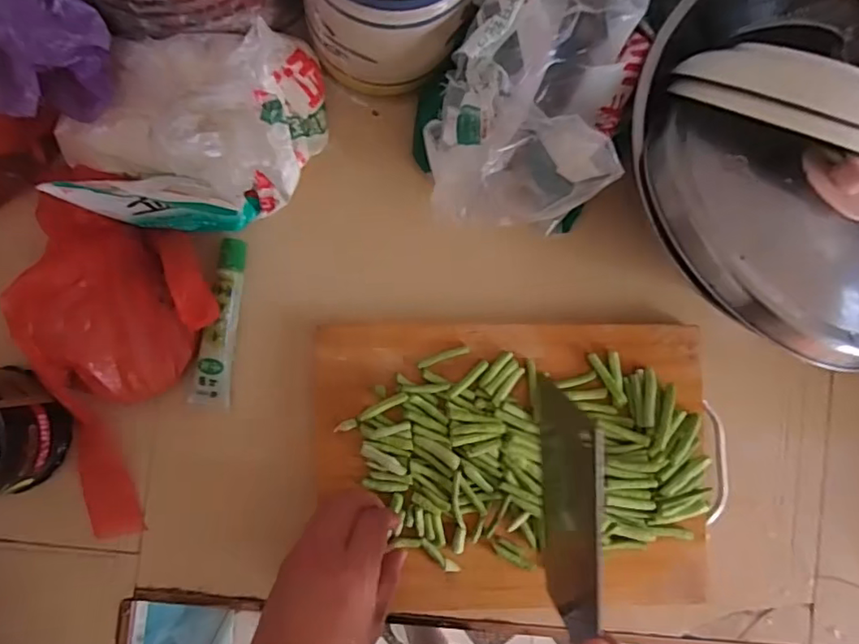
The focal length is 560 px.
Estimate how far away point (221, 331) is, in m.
0.46
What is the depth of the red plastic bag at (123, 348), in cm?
43.3
